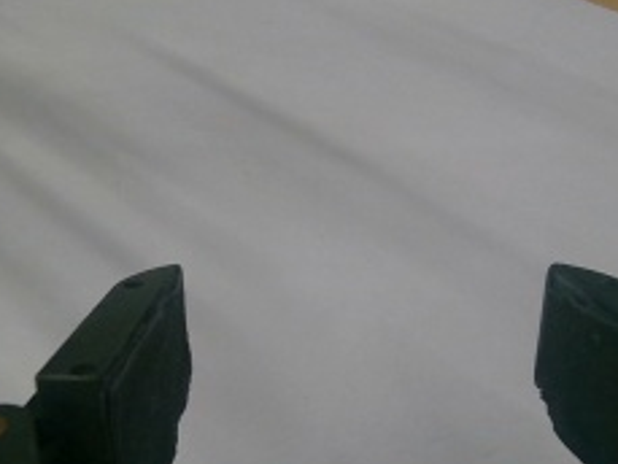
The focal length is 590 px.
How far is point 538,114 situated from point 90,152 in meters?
0.21

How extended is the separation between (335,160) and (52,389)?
19.7 centimetres

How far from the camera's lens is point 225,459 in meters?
0.16

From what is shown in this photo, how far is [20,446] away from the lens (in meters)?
0.06

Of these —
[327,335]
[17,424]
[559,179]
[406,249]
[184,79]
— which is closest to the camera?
[17,424]

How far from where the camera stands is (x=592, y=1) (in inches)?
15.00

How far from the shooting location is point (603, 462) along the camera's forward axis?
0.08 metres

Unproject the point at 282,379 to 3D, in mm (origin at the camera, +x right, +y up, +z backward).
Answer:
(-8, -46, -180)

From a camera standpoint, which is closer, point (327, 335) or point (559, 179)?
point (327, 335)

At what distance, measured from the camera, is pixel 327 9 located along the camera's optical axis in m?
0.35

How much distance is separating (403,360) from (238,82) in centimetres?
16.5

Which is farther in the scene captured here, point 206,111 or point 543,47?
point 543,47

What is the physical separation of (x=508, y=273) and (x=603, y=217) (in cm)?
5.7

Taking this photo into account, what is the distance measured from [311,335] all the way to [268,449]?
1.62 inches

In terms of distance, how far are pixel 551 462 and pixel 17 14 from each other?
1.080 feet

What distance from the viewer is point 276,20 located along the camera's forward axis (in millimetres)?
334

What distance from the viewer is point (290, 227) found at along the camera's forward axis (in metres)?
0.22

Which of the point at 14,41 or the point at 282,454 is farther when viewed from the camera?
the point at 14,41

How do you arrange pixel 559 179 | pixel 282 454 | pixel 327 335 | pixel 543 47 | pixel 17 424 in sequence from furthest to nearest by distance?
pixel 543 47, pixel 559 179, pixel 327 335, pixel 282 454, pixel 17 424

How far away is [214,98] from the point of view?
277 millimetres

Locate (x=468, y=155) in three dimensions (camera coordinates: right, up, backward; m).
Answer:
(0.070, 0.034, -0.262)

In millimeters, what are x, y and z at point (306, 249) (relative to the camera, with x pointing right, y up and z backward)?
(-1, -7, -217)

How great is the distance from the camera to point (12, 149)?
24.4 centimetres
